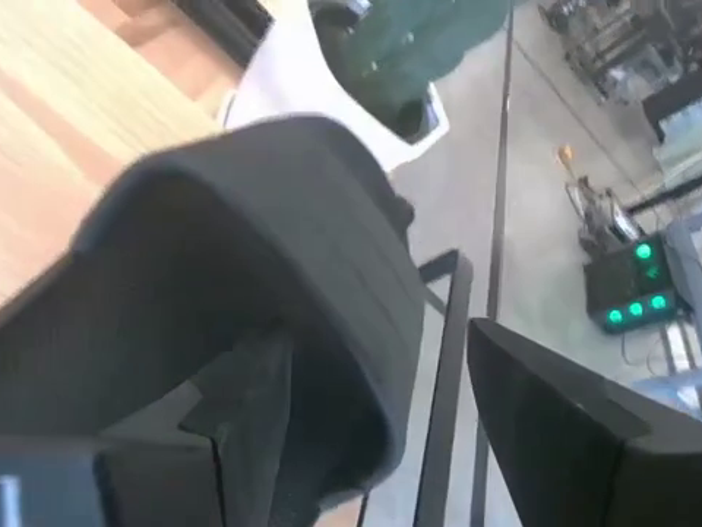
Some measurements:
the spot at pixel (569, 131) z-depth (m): 4.24
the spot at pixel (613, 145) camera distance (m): 4.51
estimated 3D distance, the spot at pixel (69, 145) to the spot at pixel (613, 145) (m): 5.14
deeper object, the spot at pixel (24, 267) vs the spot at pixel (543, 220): spot at pixel (543, 220)
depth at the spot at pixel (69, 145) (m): 0.14
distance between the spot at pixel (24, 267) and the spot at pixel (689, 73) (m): 4.99
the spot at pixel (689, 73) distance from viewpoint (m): 3.95
